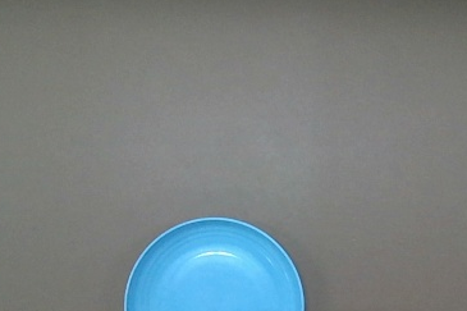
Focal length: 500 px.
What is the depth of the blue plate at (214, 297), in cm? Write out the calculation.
Physical span: about 19.6 cm
Edges: (126, 307), (303, 307)
Span in the image = 303 - 126 = 177 px
Depth = focal length * physical span / span in the image = 500 * 19.6 / 177 = 55.4 cm
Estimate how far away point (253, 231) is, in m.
0.549
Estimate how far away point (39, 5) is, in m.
0.559
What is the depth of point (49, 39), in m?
0.560
